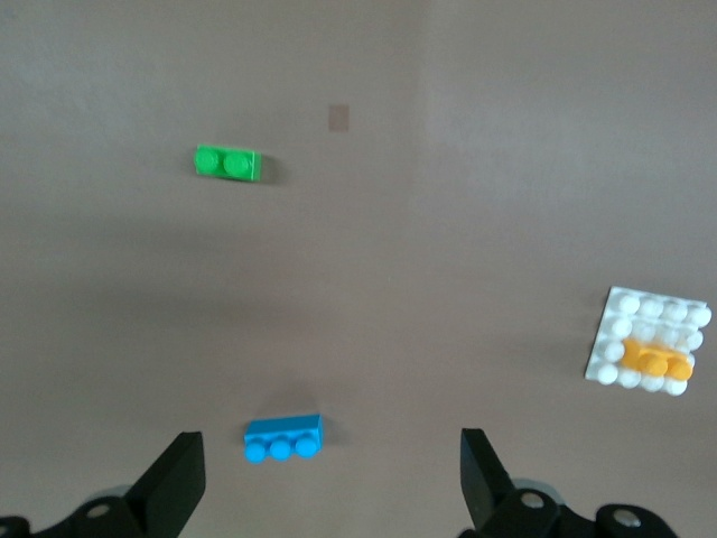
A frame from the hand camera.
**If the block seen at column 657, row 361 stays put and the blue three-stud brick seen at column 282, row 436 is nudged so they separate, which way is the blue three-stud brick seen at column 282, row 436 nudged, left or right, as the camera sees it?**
Left

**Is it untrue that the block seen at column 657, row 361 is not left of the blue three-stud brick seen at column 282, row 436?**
No

